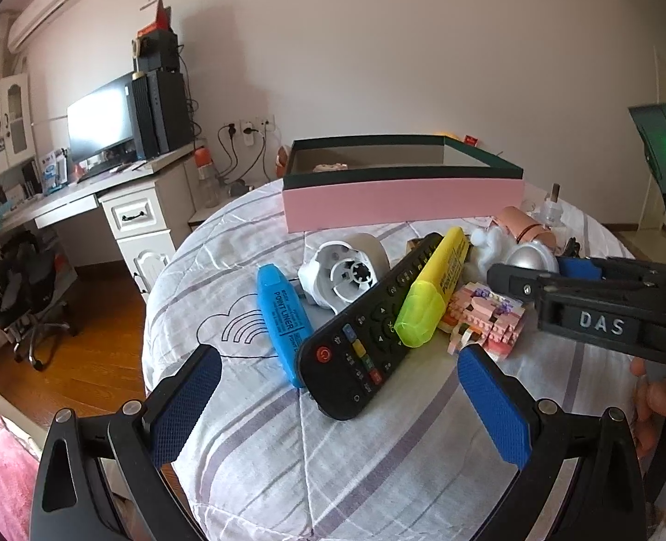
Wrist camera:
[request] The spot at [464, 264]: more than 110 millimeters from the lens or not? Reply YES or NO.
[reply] YES
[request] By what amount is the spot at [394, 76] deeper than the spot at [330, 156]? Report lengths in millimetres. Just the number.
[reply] 661
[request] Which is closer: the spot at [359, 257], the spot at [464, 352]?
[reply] spot at [464, 352]
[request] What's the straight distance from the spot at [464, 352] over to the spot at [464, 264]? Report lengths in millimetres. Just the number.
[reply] 94
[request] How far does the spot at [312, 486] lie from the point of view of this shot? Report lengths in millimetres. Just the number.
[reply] 94
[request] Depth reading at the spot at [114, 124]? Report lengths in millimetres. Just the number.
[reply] 971
